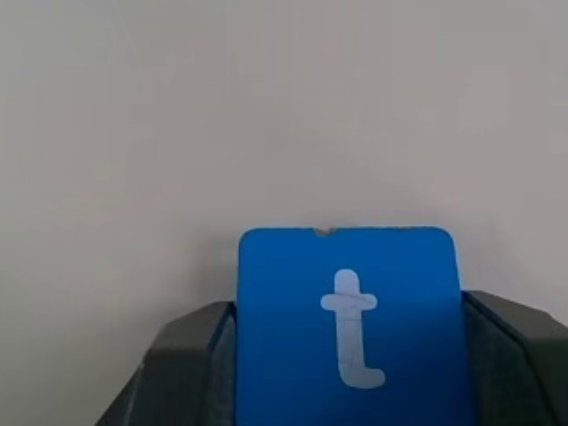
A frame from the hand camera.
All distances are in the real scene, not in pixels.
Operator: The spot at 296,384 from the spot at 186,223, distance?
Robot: 4.0 cm
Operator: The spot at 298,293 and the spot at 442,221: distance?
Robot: 3.5 cm
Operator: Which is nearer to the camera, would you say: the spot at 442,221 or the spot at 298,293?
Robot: The spot at 298,293
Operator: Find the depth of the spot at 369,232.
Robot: 10.3 cm
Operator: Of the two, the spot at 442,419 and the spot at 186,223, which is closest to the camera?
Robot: The spot at 442,419
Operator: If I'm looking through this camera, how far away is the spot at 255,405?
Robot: 8.9 cm
